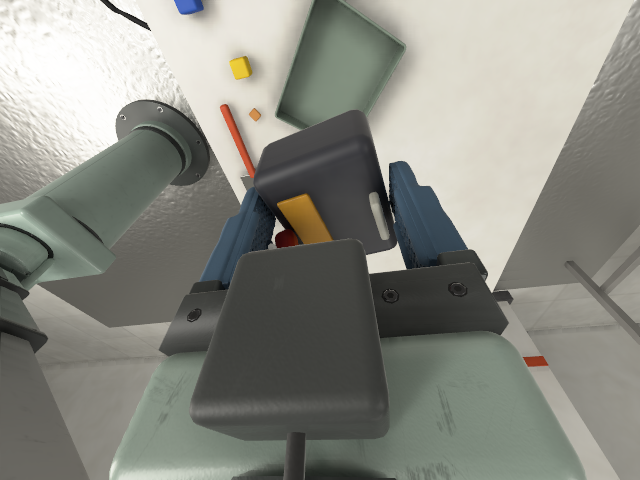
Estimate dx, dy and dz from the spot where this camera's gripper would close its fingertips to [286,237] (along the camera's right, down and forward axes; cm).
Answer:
(-2.5, 2.8, -0.6)

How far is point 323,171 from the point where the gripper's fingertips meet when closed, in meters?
0.03

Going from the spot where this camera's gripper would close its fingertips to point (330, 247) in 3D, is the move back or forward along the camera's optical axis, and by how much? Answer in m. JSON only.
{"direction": "back", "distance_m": 0.100}

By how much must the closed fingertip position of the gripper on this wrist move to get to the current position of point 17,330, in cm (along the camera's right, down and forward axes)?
(-33.5, 12.9, 10.8)

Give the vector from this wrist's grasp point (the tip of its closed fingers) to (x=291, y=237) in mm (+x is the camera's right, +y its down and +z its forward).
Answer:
(-22, 28, -6)

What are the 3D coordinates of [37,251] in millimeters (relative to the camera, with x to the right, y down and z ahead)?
(-837, 34, 714)

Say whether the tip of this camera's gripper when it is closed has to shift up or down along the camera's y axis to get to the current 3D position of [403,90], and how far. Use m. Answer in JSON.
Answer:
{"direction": "up", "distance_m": 0.291}

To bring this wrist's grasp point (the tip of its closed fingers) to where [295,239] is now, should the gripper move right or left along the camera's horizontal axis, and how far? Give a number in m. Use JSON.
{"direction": "left", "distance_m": 0.020}

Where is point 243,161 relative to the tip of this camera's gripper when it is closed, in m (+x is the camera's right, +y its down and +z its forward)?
(-0.200, -0.171, 0.461)

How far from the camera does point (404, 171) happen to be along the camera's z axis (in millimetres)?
129

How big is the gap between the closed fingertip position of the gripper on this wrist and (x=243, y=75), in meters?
0.46

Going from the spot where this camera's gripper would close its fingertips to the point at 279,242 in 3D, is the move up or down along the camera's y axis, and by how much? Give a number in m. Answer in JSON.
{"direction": "down", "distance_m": 0.031}

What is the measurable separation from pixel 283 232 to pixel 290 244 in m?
0.01

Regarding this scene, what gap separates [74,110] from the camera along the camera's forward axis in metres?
1.27

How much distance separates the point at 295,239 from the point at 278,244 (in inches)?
0.45

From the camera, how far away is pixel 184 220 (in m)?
1.76

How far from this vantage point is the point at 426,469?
1.66 inches

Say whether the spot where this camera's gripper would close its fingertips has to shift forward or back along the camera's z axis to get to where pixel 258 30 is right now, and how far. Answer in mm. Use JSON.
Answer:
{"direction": "forward", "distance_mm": 299}

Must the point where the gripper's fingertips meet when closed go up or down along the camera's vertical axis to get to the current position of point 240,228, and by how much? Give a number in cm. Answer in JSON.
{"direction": "down", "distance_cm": 2.4}

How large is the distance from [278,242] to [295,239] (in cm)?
1.1
